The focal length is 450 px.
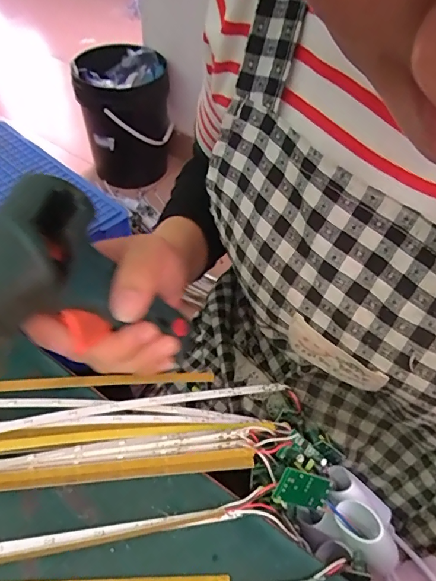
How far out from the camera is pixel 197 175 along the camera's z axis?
0.479 m

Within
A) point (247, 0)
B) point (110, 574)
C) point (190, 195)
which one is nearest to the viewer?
point (110, 574)

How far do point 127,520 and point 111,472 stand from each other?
0.027m

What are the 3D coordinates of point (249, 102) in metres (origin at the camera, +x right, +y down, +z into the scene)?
(0.018, -0.106, 0.257)

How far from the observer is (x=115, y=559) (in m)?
0.233

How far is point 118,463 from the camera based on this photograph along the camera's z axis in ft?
0.847

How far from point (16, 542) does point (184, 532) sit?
0.086 metres

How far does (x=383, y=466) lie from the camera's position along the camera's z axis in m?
0.347

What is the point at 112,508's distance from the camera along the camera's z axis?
0.813ft

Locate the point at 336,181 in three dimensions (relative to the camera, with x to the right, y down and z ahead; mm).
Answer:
(60, -55, 229)

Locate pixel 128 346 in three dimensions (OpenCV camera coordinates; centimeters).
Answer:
(-5.1, 3.2, 25.7)

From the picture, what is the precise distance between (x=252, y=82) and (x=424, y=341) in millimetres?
165

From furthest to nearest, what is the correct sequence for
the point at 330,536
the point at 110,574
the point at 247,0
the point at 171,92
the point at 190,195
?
the point at 171,92, the point at 190,195, the point at 330,536, the point at 247,0, the point at 110,574

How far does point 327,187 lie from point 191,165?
0.271 m

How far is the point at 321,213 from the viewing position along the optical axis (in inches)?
9.32

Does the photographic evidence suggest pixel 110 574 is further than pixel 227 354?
No

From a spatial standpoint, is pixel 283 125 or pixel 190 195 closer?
pixel 283 125

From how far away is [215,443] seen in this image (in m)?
0.271

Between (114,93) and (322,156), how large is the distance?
145.6 cm

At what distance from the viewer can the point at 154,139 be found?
1664 millimetres

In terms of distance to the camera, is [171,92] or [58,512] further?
[171,92]

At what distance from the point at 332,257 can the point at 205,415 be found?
0.454ft

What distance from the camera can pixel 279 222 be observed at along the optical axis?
25.7cm
